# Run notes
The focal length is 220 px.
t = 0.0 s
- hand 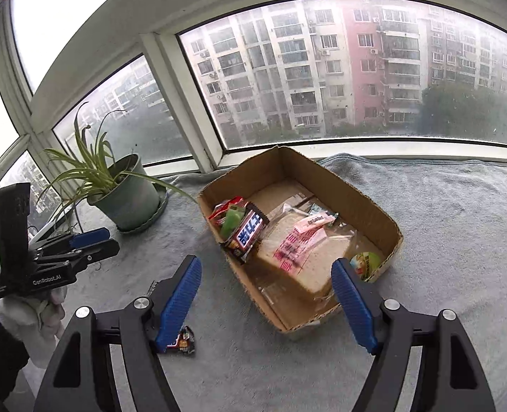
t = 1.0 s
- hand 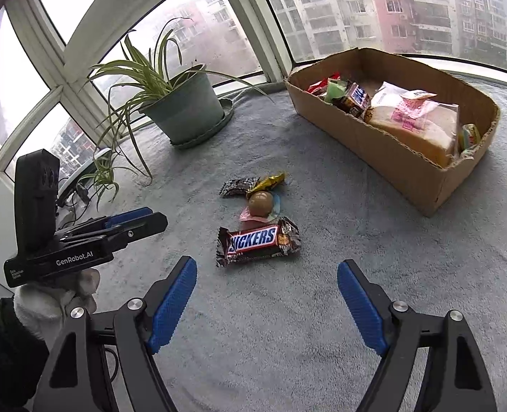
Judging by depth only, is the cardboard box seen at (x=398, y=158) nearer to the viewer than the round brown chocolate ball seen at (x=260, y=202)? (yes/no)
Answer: yes
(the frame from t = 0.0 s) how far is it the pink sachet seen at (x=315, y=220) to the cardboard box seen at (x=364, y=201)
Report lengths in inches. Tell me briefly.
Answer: Close to 2.6 inches.
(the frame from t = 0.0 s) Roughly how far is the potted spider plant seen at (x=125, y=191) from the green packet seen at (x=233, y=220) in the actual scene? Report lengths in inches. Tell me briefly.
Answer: Just about 9.1 inches.
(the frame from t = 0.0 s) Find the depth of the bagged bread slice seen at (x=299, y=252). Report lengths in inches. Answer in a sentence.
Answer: The depth is 9.3 inches.
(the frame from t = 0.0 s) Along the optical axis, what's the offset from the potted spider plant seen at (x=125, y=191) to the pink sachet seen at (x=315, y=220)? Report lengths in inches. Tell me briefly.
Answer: Around -4.0 inches, I think.
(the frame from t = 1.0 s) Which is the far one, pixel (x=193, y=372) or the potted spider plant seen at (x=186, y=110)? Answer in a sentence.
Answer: I think the potted spider plant seen at (x=186, y=110).
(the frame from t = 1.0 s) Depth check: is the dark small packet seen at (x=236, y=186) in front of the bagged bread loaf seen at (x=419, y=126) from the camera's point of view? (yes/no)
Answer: no
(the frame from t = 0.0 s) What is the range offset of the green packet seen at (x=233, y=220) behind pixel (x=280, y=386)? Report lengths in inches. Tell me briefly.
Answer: 4.3 inches.
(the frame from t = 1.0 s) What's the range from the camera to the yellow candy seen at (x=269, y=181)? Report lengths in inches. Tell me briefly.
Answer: Close to 9.1 inches.
